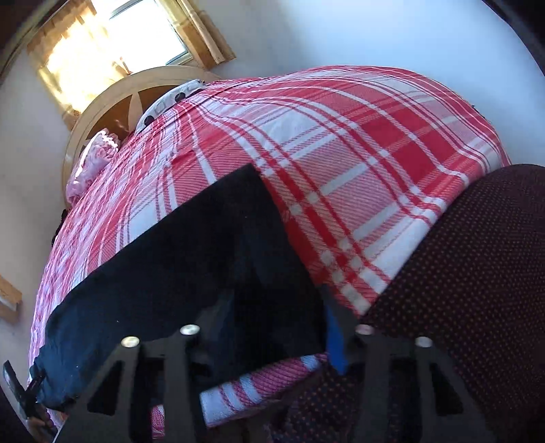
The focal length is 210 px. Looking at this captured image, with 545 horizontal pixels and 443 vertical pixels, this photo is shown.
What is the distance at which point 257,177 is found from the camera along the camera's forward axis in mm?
136

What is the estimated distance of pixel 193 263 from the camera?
0.401ft

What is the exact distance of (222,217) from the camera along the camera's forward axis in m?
0.129

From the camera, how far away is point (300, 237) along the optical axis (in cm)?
12.6

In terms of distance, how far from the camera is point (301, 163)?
14.4 cm

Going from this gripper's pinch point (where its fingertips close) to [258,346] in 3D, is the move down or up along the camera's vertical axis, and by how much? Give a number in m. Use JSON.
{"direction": "down", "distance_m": 0.025}

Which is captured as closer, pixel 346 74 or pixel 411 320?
pixel 411 320

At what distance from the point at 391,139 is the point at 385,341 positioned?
150 millimetres

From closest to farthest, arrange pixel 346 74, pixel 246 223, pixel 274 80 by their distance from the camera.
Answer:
pixel 246 223, pixel 346 74, pixel 274 80

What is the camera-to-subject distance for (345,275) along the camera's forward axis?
11.3cm

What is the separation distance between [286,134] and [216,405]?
204mm

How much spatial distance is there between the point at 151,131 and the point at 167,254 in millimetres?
1020

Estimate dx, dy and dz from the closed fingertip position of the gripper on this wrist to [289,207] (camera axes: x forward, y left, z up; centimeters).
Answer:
(0.4, -0.8, 5.4)

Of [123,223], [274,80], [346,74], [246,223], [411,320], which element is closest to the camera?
[411,320]

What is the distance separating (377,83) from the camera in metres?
0.178

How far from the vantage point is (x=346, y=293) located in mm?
108

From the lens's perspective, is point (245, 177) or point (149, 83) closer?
point (245, 177)

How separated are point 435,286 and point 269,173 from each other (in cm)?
13.3

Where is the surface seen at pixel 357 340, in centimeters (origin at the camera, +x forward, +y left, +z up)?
(6.6, -3.1, -4.0)

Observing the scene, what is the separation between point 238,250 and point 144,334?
0.303 ft

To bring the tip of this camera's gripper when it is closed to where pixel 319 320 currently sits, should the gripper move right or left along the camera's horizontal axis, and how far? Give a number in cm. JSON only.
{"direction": "right", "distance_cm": 2.2}

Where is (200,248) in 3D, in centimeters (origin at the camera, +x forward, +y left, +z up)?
(12.6, 4.7, -0.9)

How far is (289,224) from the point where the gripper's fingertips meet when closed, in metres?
0.043

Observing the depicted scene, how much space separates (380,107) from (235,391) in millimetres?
251

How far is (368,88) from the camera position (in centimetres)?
17.3

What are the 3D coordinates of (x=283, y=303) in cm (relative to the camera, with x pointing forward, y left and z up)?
(10.5, -0.4, -3.6)

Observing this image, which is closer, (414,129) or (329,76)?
(414,129)
